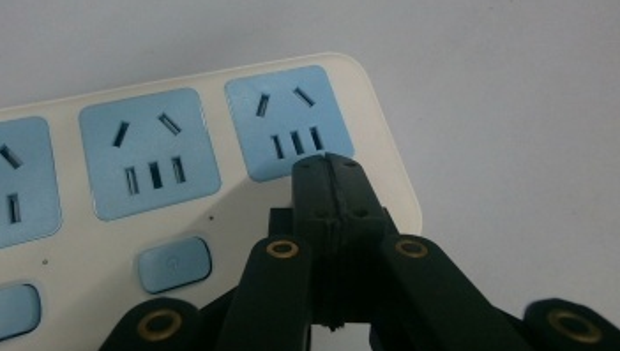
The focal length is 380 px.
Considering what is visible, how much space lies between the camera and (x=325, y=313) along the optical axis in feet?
0.268

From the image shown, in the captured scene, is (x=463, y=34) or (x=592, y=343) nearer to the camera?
(x=592, y=343)

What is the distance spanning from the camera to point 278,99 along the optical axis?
120 mm

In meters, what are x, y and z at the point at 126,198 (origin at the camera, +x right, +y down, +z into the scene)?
(-0.050, 0.006, 0.101)

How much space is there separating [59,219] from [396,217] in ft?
0.307

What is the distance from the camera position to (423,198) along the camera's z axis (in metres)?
0.157

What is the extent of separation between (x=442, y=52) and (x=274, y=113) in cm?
10.3

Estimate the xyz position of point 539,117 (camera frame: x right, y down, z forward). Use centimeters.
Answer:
(10.6, -2.7, 18.2)

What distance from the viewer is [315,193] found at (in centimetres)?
8.5

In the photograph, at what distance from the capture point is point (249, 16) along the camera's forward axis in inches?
6.38

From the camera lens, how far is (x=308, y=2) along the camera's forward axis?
0.171m

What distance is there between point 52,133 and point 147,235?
0.129 feet

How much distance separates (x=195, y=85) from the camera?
115mm

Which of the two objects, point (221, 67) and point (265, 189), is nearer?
point (265, 189)

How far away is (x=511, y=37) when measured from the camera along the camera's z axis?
0.630ft

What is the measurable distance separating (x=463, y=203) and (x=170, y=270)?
0.117 m

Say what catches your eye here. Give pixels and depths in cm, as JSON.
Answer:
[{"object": "blue button", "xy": [173, 263], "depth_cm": 9.9}]

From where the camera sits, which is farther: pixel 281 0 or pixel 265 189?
pixel 281 0
